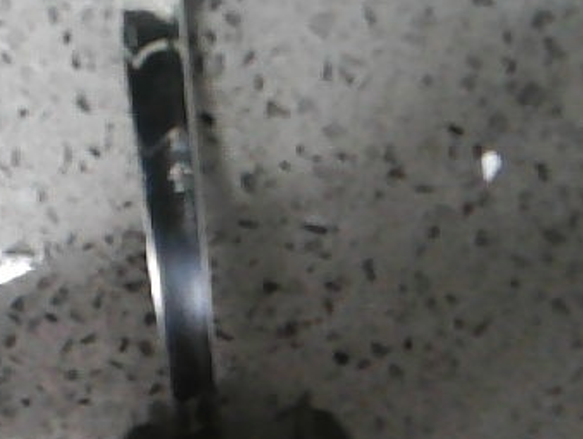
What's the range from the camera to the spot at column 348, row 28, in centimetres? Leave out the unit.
11.2
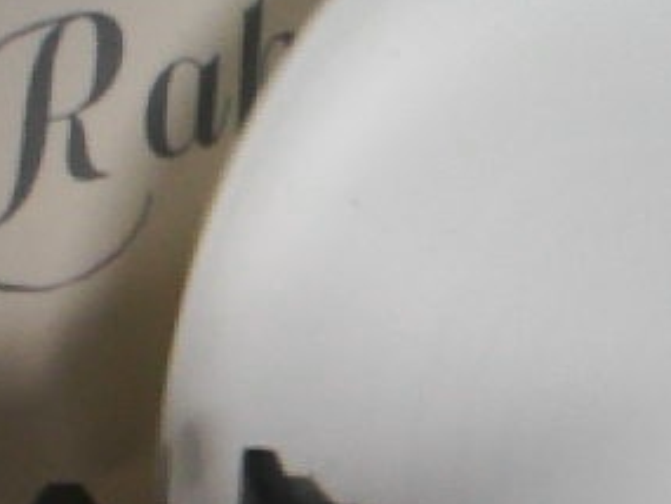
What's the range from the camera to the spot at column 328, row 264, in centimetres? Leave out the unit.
15.2
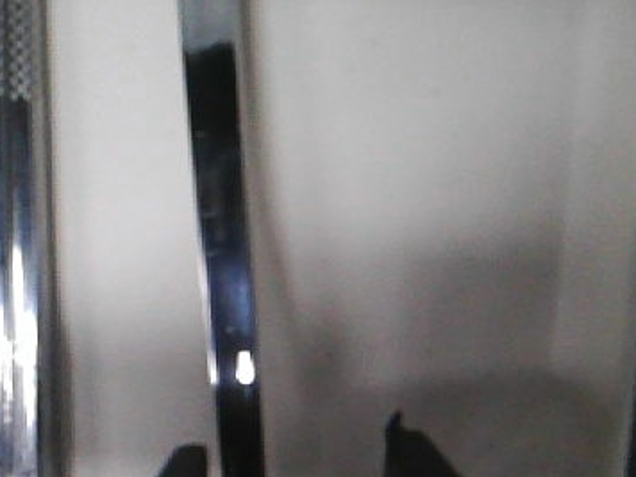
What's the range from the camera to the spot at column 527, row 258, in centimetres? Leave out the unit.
12.4
